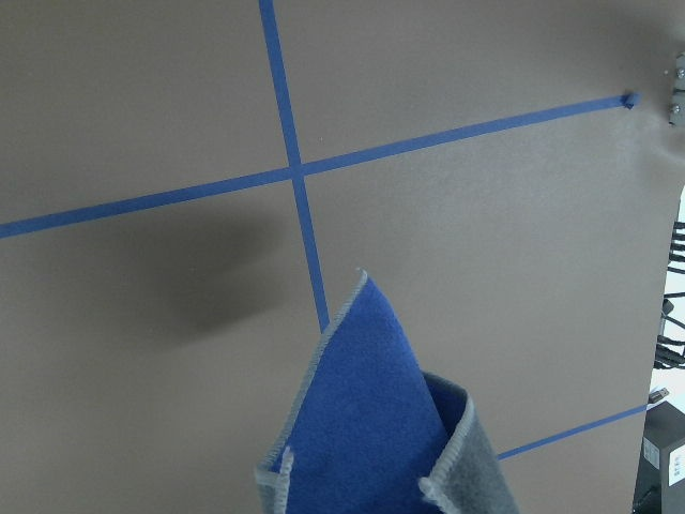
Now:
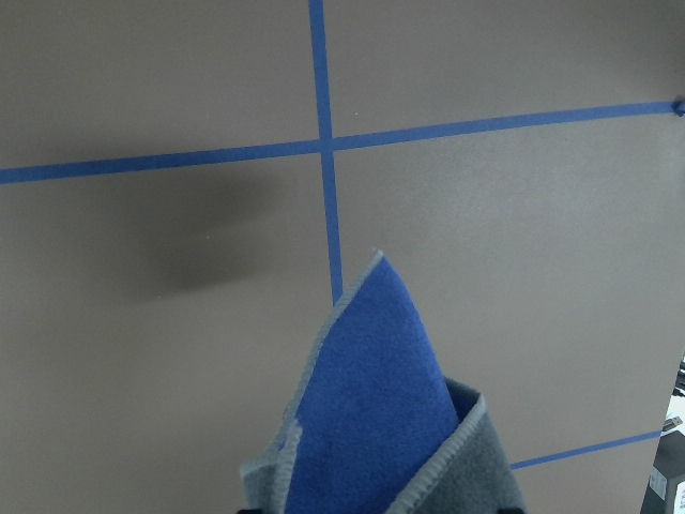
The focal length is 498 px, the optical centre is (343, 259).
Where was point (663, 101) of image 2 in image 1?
[611, 96]
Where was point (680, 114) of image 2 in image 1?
[629, 106]
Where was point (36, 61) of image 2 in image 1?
[12, 123]
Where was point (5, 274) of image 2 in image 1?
[2, 325]
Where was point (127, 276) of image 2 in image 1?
[119, 315]
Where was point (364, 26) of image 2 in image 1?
[320, 57]
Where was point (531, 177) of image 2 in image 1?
[494, 180]
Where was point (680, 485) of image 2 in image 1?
[672, 453]
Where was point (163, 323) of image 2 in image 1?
[158, 355]
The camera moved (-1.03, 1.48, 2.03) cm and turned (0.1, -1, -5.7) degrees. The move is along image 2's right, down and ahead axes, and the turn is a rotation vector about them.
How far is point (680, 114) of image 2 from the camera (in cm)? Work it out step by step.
In image 1: (629, 106)
Lens distortion: small
Without the rotation = (629, 106) rotated by (-0.1, 1, 5.7) degrees = (654, 135)
Parallax in x = 654 - 680 = -26 px
Pixels from centre = 654 - 343 = 311 px
Depth = (focal length × move right - pixels from centre × move ahead) / parallax = (498 × (-1.03) - 311 × 2.03) / (-26) = (-512.94 - 631.33) / (-26) = -1144.27 / (-26) = 44.0 cm
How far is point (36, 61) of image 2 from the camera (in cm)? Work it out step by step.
In image 1: (12, 123)
Lens distortion: small
Without the rotation = (12, 123) rotated by (-0.1, 1, 5.7) degrees = (39, 94)
Parallax in y = 94 - 61 = 33 px
Pixels from centre = 94 - 259 = -165 px
Depth = (focal length × move down - pixels from centre × move ahead) / parallax = (498 × 1.48 - (-165) × 2.03) / 33 = (737.04 - (-334.95)) / 33 = 1071.99 / 33 = 32.5 cm
